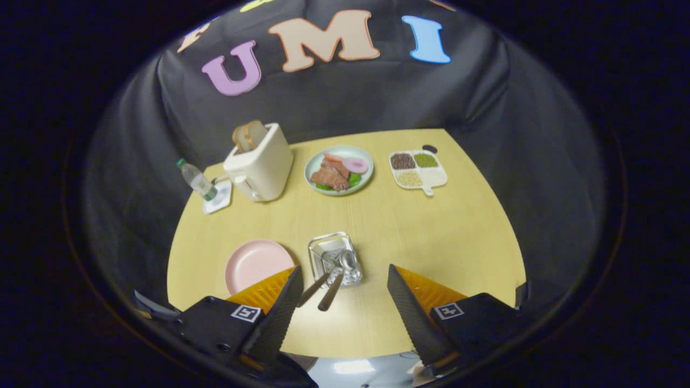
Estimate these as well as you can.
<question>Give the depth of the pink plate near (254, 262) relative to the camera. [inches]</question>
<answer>14.6 inches</answer>
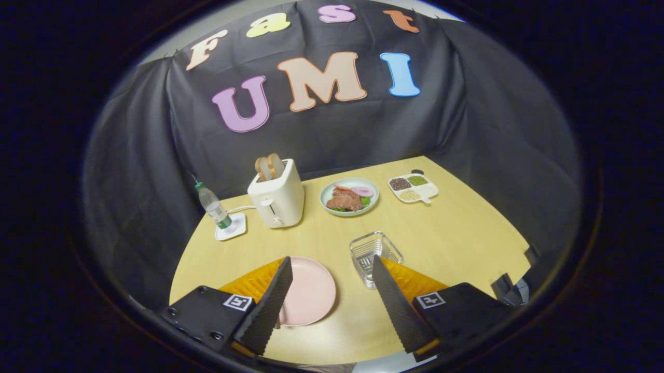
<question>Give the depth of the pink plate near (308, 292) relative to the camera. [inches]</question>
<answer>12.3 inches</answer>
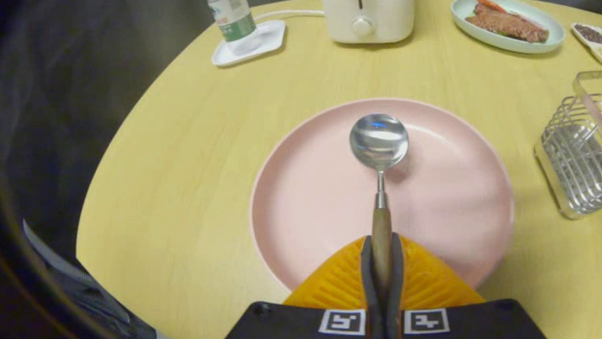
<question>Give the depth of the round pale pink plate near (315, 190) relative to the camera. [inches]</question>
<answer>9.2 inches</answer>
